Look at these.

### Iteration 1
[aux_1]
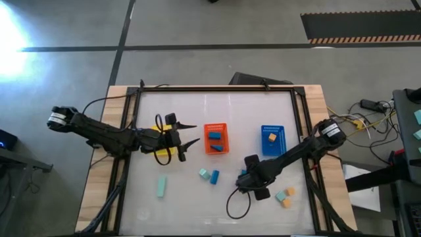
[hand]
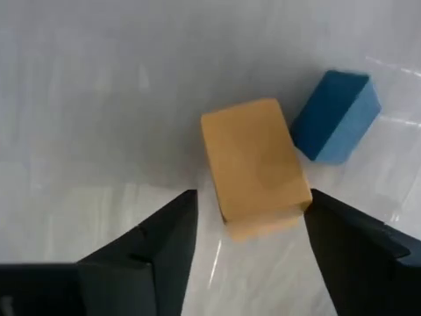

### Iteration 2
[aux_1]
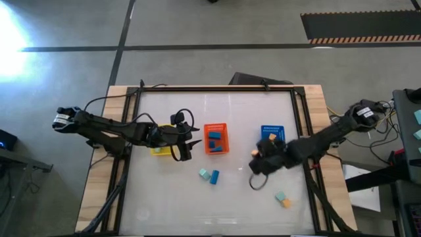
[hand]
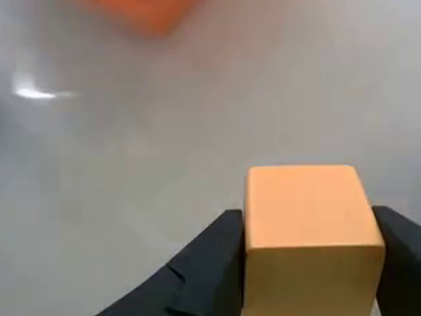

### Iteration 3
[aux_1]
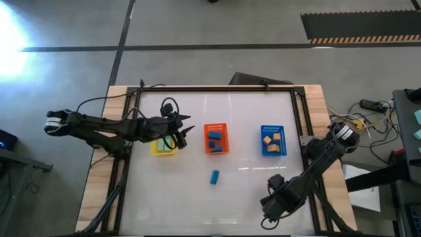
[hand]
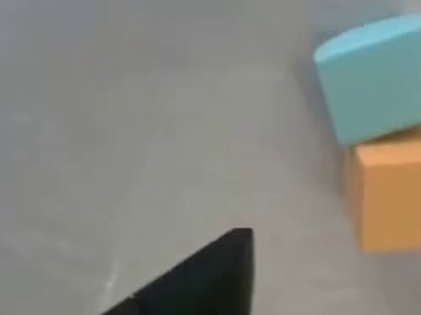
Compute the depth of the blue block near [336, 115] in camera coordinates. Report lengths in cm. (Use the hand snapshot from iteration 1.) 9.2
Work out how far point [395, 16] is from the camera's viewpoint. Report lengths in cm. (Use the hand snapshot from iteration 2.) 21.4
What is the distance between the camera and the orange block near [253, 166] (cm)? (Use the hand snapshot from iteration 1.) 8.7
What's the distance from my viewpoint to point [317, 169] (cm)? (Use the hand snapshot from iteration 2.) 11.6
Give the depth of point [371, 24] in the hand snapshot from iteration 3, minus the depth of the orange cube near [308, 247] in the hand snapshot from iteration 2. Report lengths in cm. 7.3
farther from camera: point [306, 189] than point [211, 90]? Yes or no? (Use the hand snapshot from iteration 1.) No.
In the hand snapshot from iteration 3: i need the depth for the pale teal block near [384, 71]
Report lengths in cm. 15.3
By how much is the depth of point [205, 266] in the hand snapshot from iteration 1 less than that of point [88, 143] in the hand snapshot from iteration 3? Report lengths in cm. 5.8
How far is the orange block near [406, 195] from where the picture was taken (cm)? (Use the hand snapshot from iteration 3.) 15.6
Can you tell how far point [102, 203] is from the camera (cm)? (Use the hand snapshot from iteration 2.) 23.1
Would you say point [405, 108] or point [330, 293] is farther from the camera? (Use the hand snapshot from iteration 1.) point [405, 108]
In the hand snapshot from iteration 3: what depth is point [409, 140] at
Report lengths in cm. 16.1
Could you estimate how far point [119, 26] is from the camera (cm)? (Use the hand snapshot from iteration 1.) 10.1
